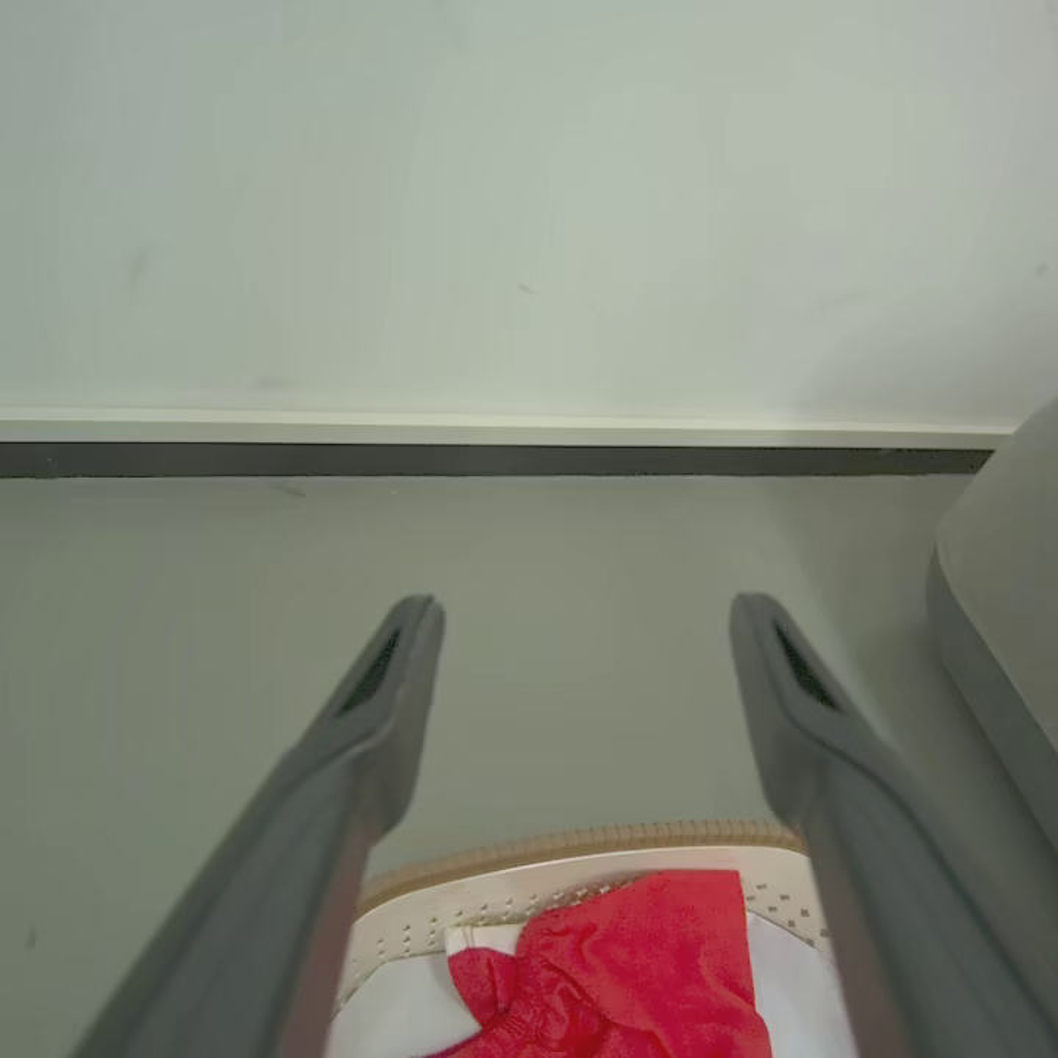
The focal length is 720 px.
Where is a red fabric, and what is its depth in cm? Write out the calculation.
Location: (626, 979)
Opposite edges: (450, 964), (750, 964)
Size in pixels = 750 - 450 = 300 px
True size ~ 15.2 cm
Depth = focal length * true size / size in pixels = 720 * 15.2 / 300 = 36.5 cm
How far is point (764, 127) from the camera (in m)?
0.504
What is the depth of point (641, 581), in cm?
65.1
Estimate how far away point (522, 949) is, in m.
0.350
